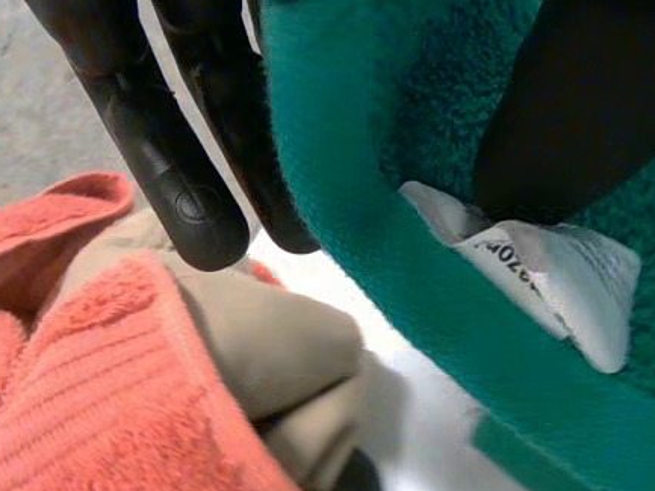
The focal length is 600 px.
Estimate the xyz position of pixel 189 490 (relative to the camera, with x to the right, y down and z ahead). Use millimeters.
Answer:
(-33, 59, 143)

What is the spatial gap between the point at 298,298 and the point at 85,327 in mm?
75

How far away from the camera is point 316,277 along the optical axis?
15.42 inches

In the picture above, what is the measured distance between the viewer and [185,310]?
165mm

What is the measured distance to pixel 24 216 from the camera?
289 mm

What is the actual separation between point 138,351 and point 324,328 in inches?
2.73

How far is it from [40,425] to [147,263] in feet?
0.179

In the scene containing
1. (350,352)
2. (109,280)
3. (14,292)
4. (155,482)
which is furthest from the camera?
(14,292)

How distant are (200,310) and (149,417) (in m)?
0.040

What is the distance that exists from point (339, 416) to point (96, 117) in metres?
0.433

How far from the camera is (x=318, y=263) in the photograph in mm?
406

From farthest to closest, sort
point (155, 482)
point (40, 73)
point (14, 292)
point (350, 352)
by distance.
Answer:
1. point (40, 73)
2. point (14, 292)
3. point (350, 352)
4. point (155, 482)

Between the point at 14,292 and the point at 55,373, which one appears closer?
the point at 55,373

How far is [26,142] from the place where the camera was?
20.44 inches

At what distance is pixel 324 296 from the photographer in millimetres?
362

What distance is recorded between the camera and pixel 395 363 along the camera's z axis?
0.255 m

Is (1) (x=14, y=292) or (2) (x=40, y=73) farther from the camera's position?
(2) (x=40, y=73)

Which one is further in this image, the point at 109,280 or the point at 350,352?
the point at 350,352

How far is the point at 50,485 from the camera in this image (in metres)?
0.144

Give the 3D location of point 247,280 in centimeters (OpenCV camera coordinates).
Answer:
(-2.8, 1.2, 21.4)

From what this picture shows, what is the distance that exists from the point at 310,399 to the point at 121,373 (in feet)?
0.224

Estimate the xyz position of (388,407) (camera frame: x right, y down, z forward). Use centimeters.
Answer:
(2.5, 6.6, 24.1)

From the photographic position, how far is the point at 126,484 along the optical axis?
0.143 meters
